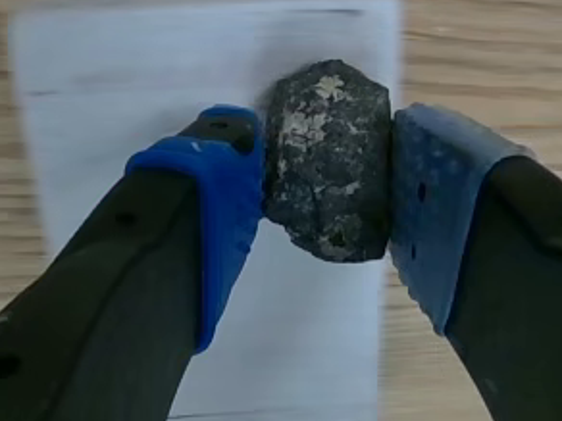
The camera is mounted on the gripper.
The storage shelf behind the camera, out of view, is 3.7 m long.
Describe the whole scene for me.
A gripper with blue-tipped dark fingers is holding a rough, dark grey rock with pale patches. Behind it, out of focus, a white sheet lies on a light wood-grain surface.
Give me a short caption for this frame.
Gripper pinching a dark, rough rock
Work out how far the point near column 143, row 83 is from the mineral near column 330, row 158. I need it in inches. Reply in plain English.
The vector from the point near column 143, row 83 to the mineral near column 330, row 158 has a length of 1.3 inches.
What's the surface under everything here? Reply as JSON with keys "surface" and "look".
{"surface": "tabletop", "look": "light wood grain"}
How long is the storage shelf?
The storage shelf is 3.7 m long.
